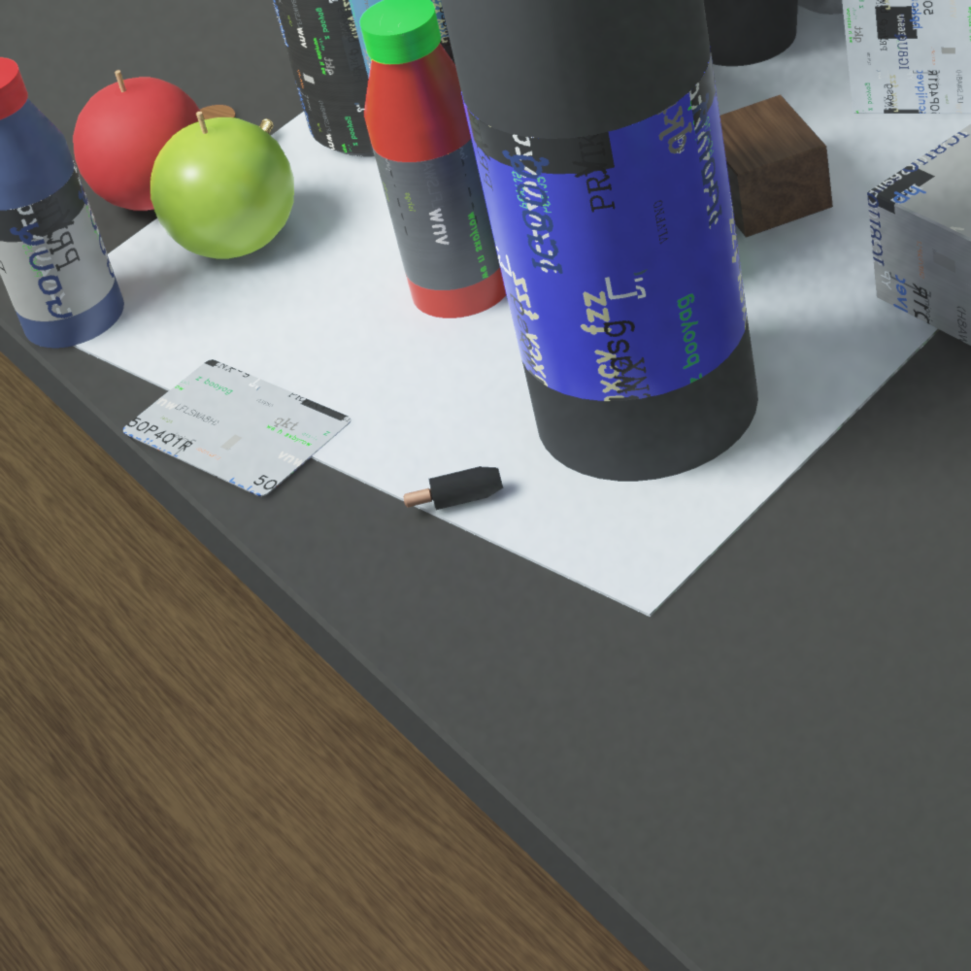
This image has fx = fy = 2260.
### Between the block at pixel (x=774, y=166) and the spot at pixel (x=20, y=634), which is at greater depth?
the spot at pixel (x=20, y=634)

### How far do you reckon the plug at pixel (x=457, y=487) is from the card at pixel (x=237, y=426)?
0.118 meters

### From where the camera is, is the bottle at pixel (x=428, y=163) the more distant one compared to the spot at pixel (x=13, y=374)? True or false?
false

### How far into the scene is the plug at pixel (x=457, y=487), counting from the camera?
0.856 meters

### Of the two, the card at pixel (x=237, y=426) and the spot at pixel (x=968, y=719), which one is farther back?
the card at pixel (x=237, y=426)

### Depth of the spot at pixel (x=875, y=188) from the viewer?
0.878 meters

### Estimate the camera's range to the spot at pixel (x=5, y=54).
1.213 meters

